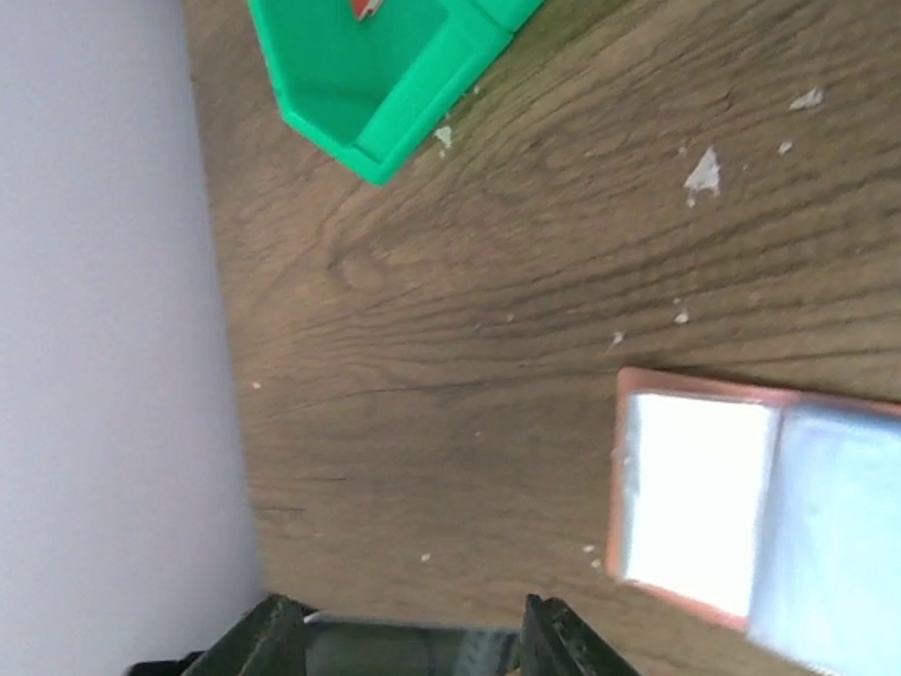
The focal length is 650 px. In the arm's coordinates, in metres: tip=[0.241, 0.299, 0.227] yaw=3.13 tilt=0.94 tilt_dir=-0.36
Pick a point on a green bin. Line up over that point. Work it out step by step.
Green bin: pixel (366, 84)
Spot straight below the gripper: (893, 447)
Error right in the image ≈ -0.287 m
Error up in the image ≈ 0.182 m
Image right, in the arm's axes = (cos(yaw), sin(yaw)) = (cos(3.13), sin(3.13)) = (-1.000, 0.012)
Image up, in the arm's axes = (-sin(yaw), cos(yaw)) = (-0.012, -1.000)
Move = error right × image right + error up × image up = -0.287 × (-1.000, 0.012) + 0.182 × (-0.012, -1.000) = (0.285, -0.185) m
New position = tip + move = (0.241, 0.299) + (0.285, -0.185) = (0.526, 0.114) m
Length of the move = √(0.285² + (-0.185)²) = 0.340 m
Lined up before the move (within 0.02 m)? 0.340 ≥ 0.02, so no
